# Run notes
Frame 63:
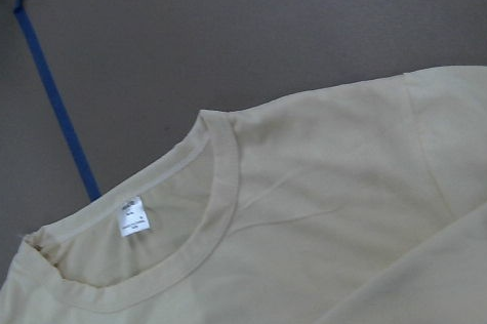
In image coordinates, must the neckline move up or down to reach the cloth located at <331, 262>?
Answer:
Down
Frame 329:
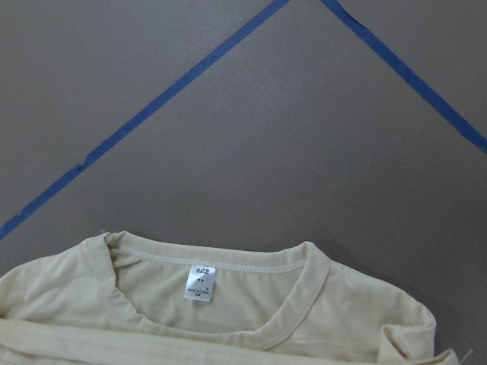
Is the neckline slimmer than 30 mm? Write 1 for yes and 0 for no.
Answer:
0
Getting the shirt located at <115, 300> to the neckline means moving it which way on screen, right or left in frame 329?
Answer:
Right
